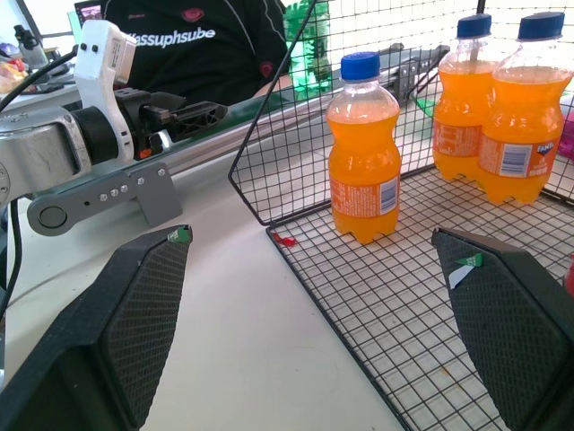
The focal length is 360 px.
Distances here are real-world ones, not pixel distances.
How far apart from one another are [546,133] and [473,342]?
0.300 metres

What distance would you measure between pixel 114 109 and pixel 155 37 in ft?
1.975

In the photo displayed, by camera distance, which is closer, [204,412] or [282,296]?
[204,412]

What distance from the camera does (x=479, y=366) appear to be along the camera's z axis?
80mm

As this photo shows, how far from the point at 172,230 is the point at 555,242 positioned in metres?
0.318

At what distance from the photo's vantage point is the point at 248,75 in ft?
2.872

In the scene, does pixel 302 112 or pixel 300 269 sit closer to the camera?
pixel 300 269

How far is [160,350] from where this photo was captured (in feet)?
0.249

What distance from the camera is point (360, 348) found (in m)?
0.241

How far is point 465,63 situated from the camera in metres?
0.339

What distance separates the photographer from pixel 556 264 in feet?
0.879

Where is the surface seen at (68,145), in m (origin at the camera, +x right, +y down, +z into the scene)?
(-0.176, -0.056, 0.287)

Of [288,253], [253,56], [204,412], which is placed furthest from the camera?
[253,56]

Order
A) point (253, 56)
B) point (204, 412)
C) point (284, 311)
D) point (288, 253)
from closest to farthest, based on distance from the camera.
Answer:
point (204, 412) → point (284, 311) → point (288, 253) → point (253, 56)

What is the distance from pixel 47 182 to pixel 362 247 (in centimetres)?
27.5

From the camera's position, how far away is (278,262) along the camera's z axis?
1.084 feet

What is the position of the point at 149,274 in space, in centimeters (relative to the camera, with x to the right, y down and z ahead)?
(-2.7, 1.2, 7.2)

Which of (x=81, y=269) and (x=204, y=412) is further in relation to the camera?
(x=81, y=269)

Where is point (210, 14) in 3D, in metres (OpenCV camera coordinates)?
(-0.169, -0.462, 0.814)

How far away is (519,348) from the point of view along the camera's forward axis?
6.6 centimetres

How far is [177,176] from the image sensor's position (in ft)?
1.708

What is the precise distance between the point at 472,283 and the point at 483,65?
33.0 centimetres

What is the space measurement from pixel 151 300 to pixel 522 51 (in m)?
0.347
